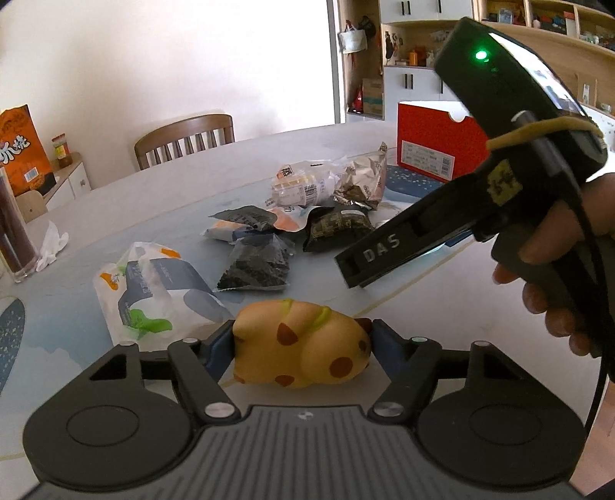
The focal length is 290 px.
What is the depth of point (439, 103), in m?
0.48
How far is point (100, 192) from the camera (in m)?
0.50
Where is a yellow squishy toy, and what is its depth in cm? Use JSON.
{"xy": [304, 342], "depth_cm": 12.0}
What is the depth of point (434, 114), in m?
0.34
